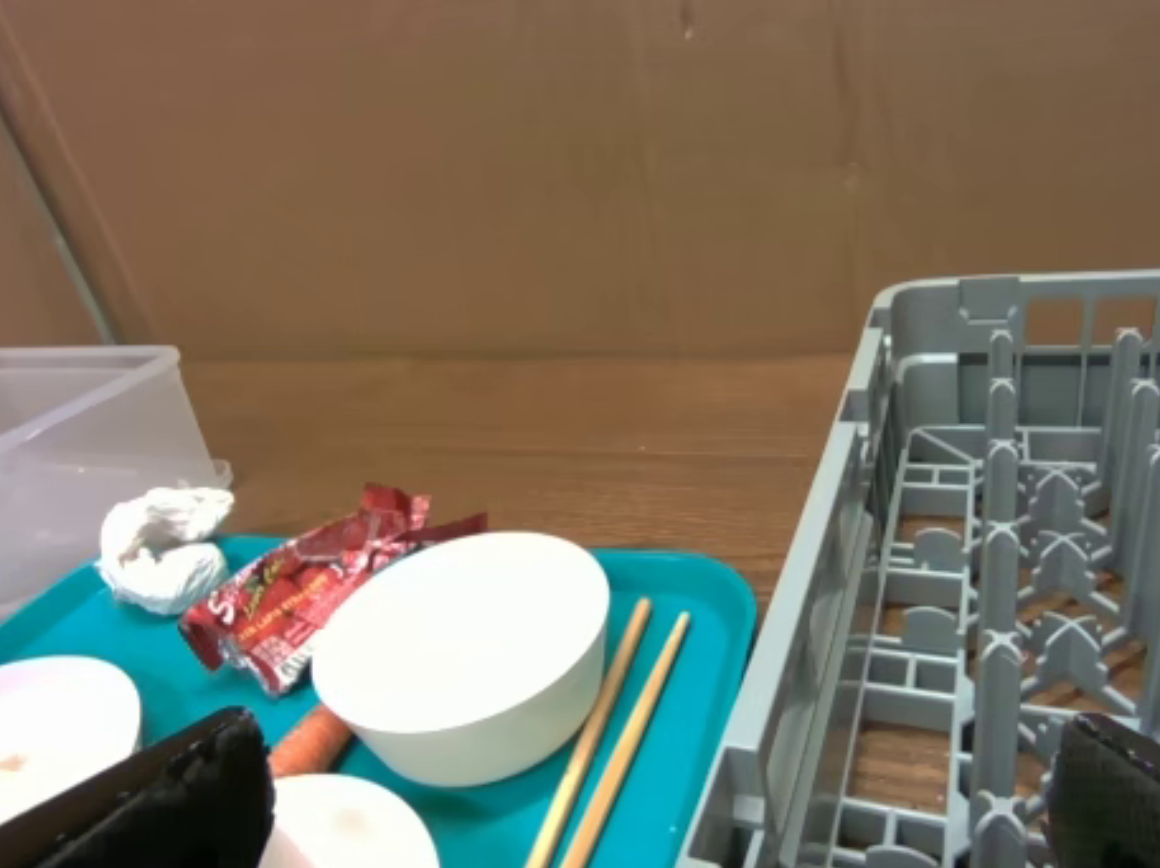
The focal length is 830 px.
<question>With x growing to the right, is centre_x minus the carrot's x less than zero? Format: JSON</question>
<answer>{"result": "no"}</answer>
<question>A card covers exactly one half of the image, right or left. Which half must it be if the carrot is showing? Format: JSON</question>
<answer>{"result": "right"}</answer>
